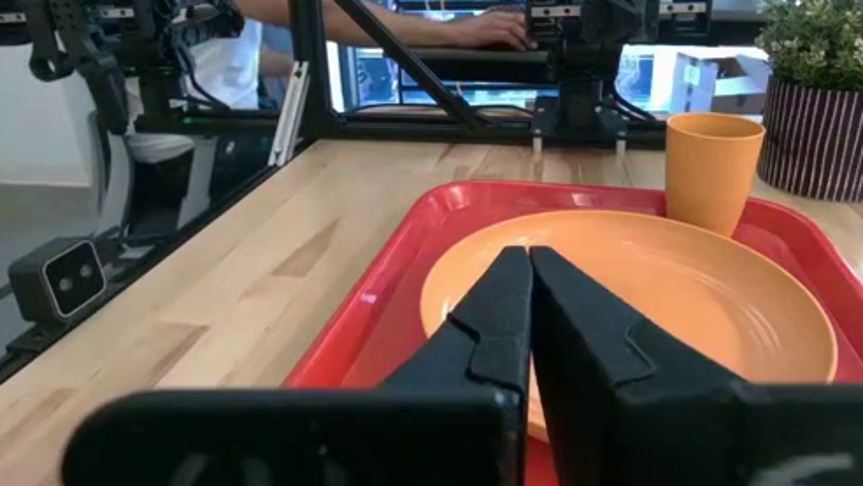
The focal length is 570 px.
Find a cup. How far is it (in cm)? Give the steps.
Position in the image: (716, 141)
Edge pixels: (666, 161), (753, 181)
Span in the image = √((753 − 666)² + (181 − 161)²) = 89 px
Actual span ≈ 7.3 cm
Depth = focal length × actual span / span in the image = 570 × 7.3 / 89 = 46.8 cm
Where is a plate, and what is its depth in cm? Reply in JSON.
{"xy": [716, 293], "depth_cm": 40.5}
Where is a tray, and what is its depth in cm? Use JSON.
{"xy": [372, 335], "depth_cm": 38.1}
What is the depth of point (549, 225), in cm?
46.6
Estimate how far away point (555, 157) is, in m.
0.719
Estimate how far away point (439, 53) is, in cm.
106.9
